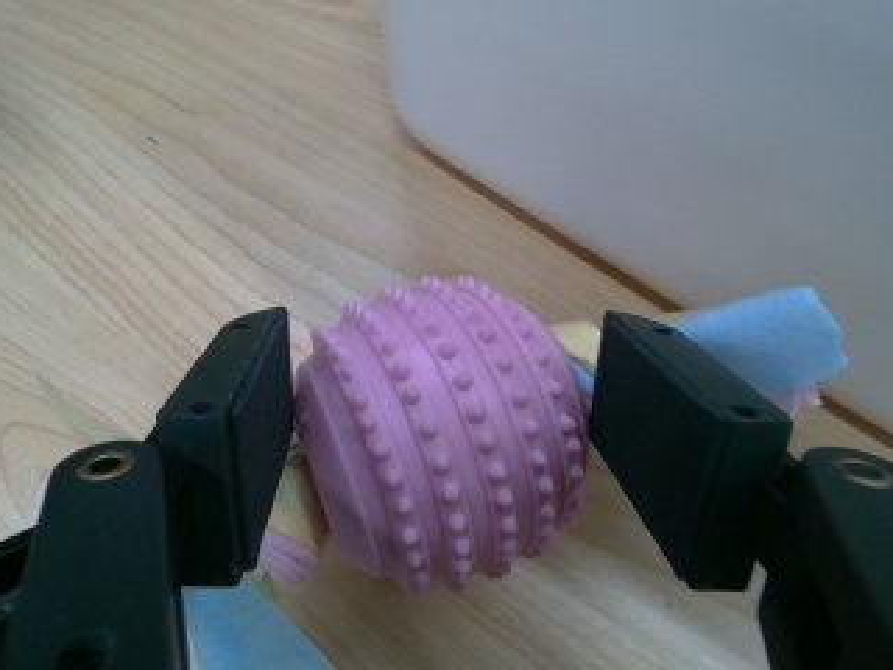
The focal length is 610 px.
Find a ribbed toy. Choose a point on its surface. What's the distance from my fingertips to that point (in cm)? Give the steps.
Where the fingertips would meet: pixel (443, 370), depth ≈ 11.2 cm
Ribbed toy: pixel (442, 406), depth ≈ 9.3 cm
Forward = object depth − fingertip depth = 9.3 − 11.2 = -1.9 cm
Right of the fingertips ≈ -0.2 cm
Down from the fingertips ≈ 0.4 cm
Total distance = √(forward² + right² + down²) = √((-1.9)² + (-0.2)² + 0.4²) = 2.0 cm
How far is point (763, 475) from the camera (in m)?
0.072
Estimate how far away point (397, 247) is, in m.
0.204
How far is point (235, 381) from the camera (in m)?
0.079
